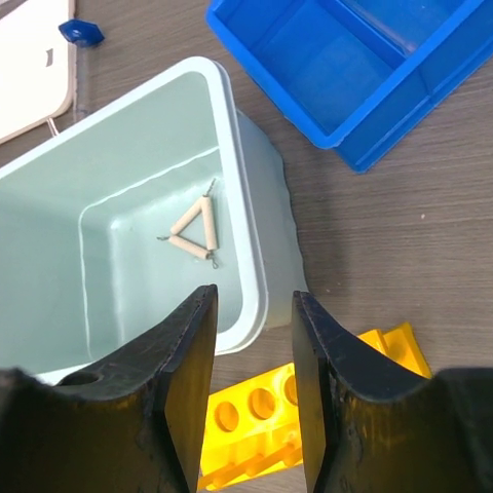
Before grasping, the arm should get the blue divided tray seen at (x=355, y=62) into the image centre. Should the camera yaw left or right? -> right
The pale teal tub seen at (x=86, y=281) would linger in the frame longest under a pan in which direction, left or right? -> left
